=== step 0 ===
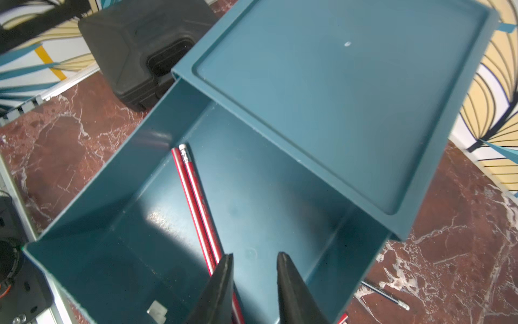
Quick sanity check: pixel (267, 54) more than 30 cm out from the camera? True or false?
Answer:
False.
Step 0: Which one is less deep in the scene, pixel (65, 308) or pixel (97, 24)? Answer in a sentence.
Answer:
It's pixel (65, 308).
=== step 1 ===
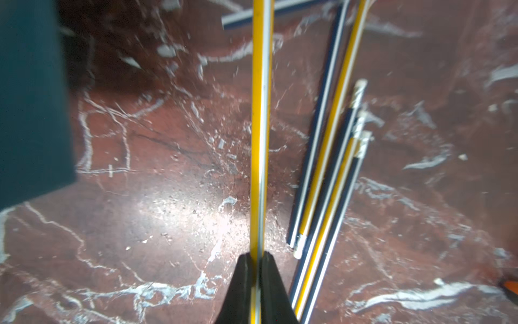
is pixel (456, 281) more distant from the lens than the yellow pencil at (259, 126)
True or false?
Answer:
True.
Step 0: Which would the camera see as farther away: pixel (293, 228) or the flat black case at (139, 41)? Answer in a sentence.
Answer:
That's the flat black case at (139, 41).
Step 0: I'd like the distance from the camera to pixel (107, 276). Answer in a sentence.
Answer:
Pixel (107, 276) sits about 13.8 cm away.
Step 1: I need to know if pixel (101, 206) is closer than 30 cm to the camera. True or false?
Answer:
True.
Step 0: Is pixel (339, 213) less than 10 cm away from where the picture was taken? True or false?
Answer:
False.
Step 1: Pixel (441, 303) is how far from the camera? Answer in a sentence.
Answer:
Pixel (441, 303) sits about 15.8 cm away.
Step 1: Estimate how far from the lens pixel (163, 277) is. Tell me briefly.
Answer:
Estimated at 15.4 cm.
